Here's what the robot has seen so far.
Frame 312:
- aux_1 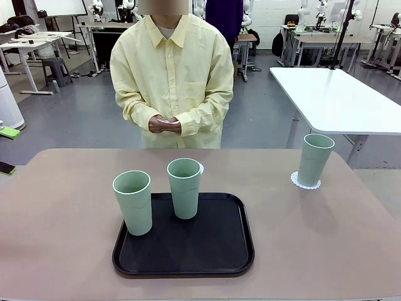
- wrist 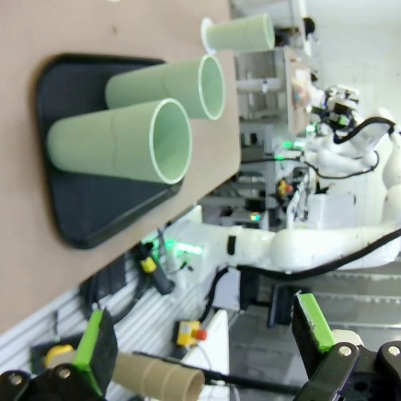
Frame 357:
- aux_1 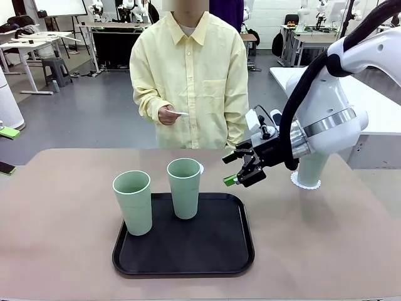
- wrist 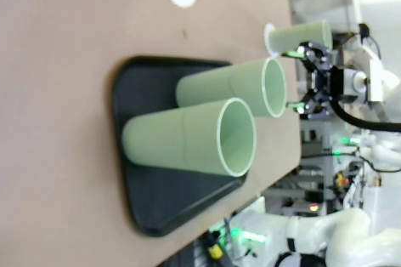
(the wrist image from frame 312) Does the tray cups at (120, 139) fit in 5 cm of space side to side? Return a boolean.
False
